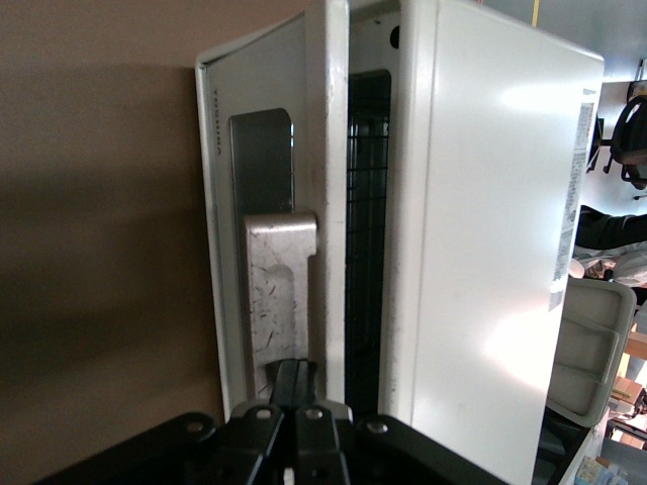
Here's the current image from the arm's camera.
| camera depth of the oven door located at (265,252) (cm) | 13.6 |
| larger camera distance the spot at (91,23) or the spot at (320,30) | spot at (91,23) |
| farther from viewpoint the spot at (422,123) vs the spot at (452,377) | spot at (452,377) |
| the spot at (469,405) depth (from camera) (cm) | 21.8 |
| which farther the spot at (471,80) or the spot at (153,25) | spot at (153,25) |
